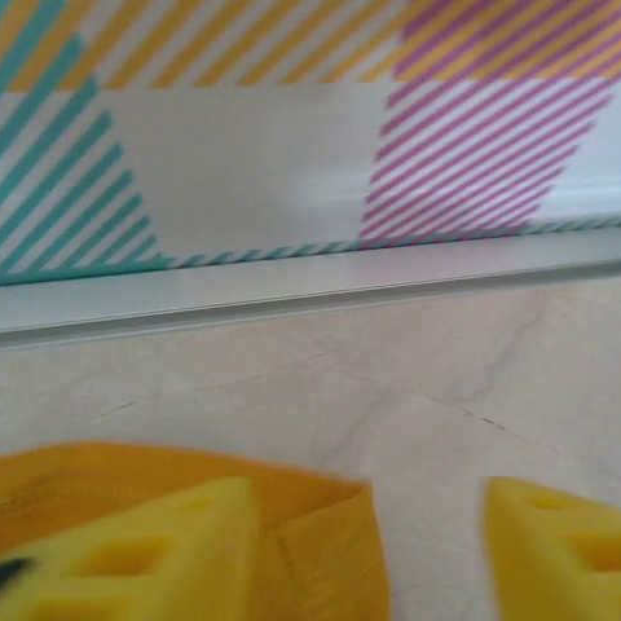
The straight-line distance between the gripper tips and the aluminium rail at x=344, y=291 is 14.0 cm.
